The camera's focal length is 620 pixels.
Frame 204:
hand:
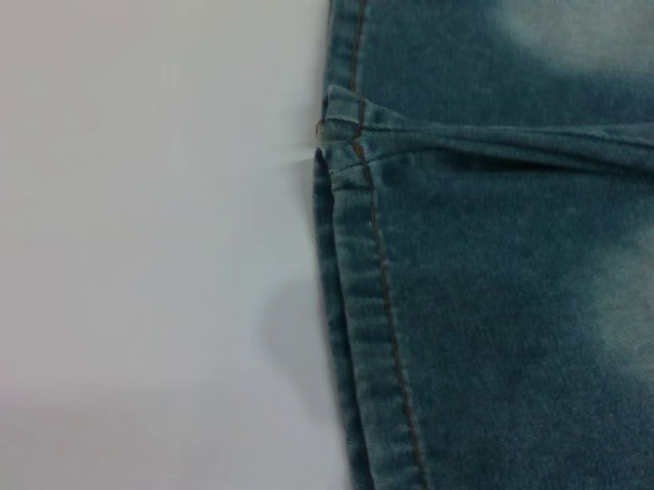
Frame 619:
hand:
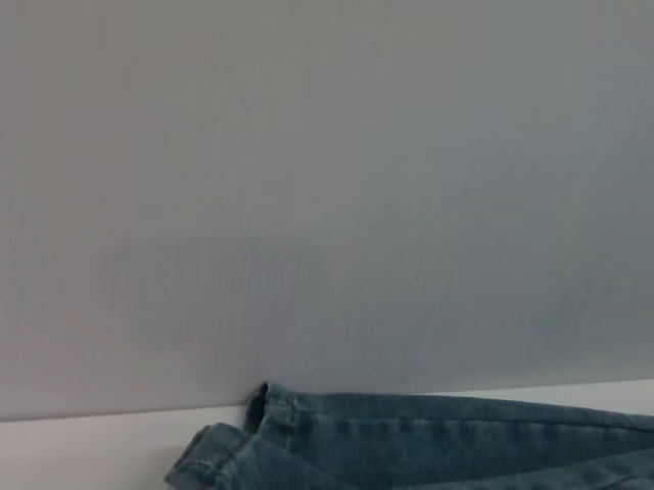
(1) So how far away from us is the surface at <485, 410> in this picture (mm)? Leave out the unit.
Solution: 376
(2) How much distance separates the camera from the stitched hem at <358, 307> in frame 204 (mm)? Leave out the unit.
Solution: 192
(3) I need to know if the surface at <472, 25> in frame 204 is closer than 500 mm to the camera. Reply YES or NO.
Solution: YES
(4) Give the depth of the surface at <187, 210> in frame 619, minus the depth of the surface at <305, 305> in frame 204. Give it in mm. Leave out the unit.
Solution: 54
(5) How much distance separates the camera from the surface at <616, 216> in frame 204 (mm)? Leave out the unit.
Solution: 203
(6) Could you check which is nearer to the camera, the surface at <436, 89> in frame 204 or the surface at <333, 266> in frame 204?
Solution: surface at <333, 266> in frame 204
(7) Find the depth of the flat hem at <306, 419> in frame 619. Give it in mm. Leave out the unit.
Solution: 351
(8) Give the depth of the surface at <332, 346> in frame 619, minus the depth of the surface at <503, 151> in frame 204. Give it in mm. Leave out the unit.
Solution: 116
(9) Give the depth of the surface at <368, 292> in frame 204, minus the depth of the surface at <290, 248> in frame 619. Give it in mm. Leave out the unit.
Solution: -83
